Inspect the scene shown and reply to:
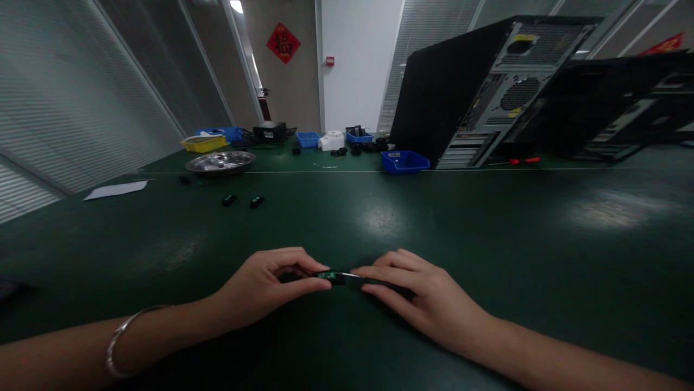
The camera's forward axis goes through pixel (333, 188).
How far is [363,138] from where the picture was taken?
0.799 m

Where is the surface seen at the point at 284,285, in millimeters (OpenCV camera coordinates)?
(-52, 136, 177)

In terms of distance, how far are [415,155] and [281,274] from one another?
59.9 cm

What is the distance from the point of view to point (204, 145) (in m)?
0.720

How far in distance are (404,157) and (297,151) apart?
1.393 feet

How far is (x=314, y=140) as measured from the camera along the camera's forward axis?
781mm

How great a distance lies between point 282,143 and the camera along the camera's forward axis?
84.1 cm

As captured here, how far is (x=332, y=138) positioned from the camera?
0.735 meters

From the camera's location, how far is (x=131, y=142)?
1619mm

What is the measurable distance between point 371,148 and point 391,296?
667 millimetres

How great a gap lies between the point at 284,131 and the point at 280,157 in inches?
12.99

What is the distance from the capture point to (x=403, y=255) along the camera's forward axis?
212mm

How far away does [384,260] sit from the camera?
21.1 centimetres

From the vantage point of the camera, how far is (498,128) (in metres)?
0.481

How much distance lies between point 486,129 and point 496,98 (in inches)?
4.00

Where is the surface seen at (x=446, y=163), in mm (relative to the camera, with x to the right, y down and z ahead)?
(379, -110, 564)

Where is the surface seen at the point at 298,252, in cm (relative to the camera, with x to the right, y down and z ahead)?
(-4.3, 10.2, 20.4)

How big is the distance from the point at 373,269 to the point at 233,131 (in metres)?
1.038
